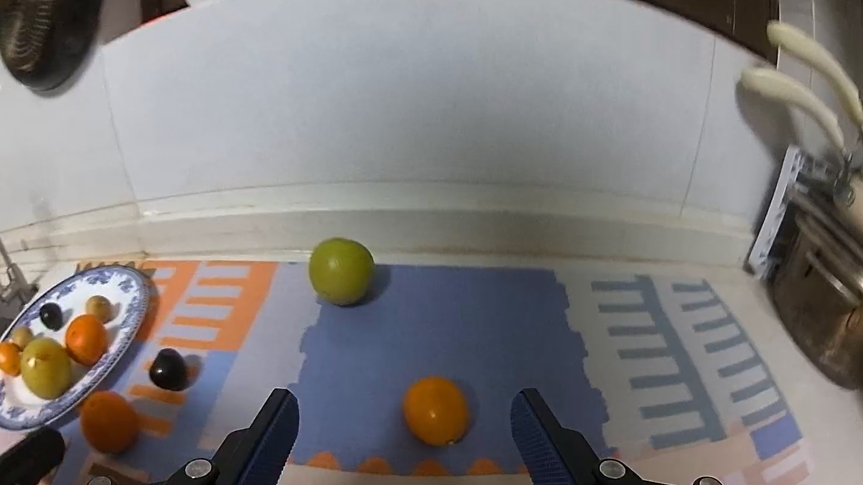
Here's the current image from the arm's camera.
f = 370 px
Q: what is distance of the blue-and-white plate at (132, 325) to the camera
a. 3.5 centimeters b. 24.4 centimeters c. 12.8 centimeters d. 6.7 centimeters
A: b
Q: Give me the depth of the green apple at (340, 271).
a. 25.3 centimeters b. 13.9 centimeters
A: a
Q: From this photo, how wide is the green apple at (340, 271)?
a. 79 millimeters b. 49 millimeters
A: b
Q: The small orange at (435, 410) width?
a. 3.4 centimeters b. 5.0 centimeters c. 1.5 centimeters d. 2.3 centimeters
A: a
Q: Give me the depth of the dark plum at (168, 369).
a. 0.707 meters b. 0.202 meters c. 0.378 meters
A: b
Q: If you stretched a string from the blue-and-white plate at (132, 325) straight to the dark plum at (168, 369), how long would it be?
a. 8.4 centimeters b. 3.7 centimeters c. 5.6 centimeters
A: a
